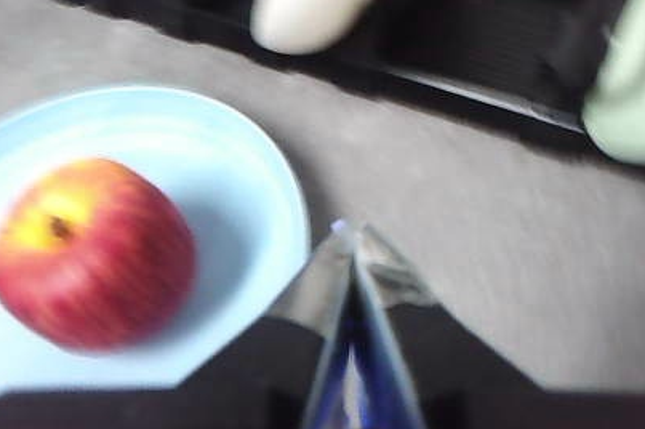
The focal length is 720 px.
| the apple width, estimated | 72 millimeters |
